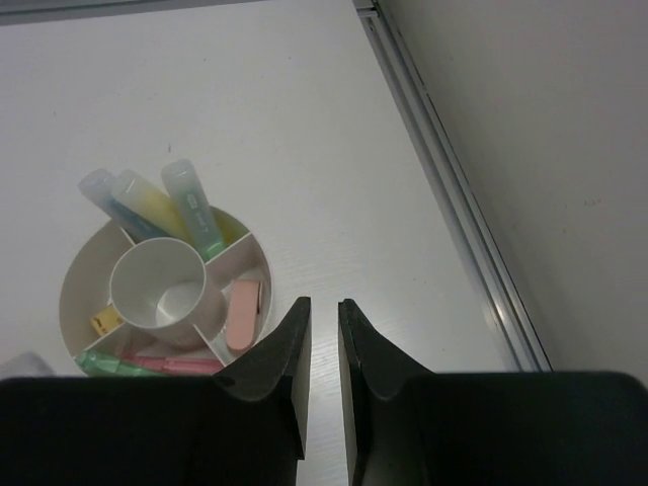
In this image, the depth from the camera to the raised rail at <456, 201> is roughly 46 centimeters.
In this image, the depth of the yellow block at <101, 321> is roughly 30 centimeters.
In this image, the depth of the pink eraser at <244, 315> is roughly 31 centimeters.
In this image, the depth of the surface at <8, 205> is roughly 39 centimeters.
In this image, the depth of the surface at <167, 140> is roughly 44 centimeters.
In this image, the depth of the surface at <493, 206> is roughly 45 centimeters.
